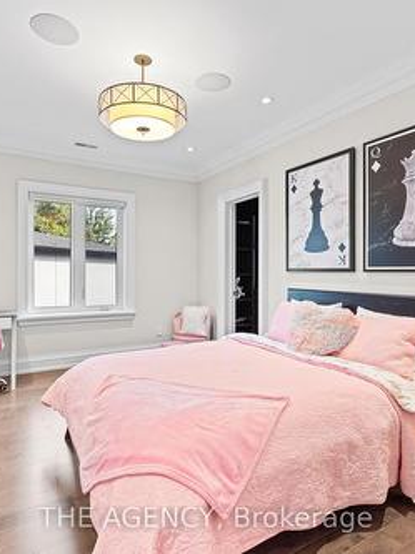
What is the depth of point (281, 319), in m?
3.262
